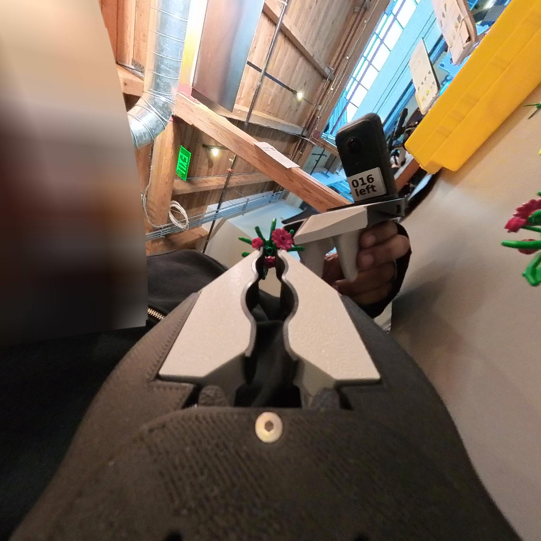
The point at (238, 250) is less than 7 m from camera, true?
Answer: yes
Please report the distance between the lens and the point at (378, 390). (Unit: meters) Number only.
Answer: 0.06
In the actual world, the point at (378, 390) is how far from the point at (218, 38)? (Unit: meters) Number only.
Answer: 2.93
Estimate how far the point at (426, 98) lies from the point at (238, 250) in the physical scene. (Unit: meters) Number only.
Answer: 3.66
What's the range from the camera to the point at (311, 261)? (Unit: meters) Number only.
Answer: 0.20
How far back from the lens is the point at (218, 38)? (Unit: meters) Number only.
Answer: 2.03
